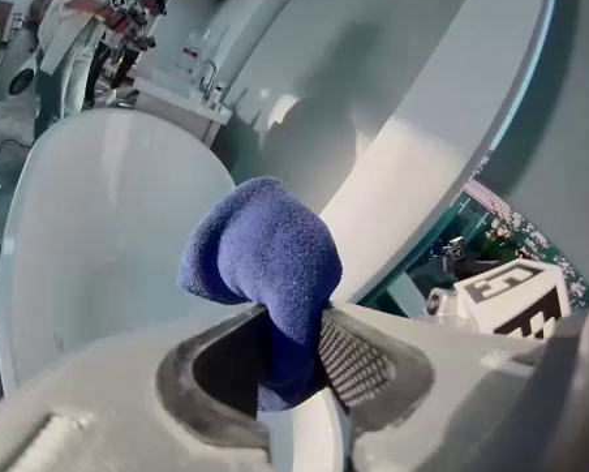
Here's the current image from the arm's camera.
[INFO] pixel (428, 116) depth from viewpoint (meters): 0.32
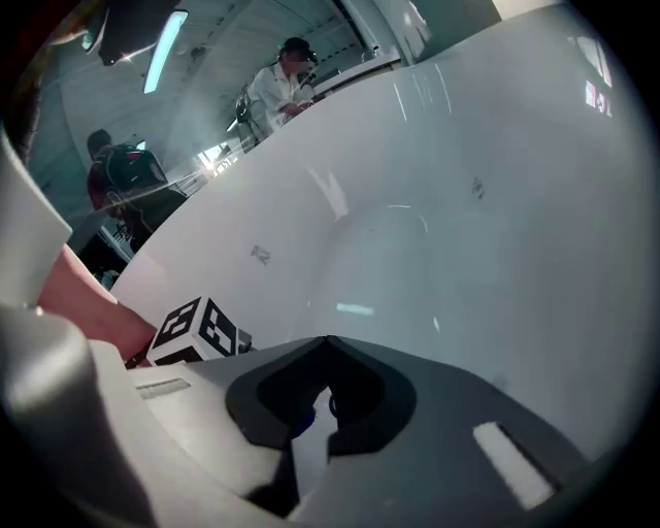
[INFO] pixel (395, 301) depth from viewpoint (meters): 0.35
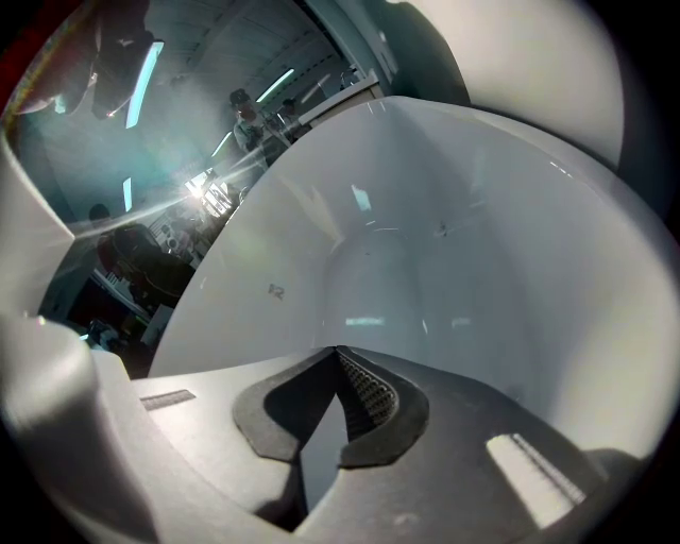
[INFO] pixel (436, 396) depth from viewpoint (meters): 0.05
